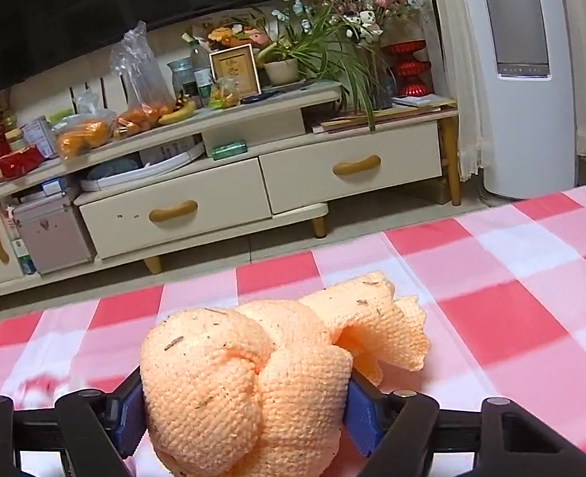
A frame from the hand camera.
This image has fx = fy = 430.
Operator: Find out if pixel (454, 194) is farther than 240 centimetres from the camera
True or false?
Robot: false
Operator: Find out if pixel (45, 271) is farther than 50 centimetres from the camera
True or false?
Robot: true
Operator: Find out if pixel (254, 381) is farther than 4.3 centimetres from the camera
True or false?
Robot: true
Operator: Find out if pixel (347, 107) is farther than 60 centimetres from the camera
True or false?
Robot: true
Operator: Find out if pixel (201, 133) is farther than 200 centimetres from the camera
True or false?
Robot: false
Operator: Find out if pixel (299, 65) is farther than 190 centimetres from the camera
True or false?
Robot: false
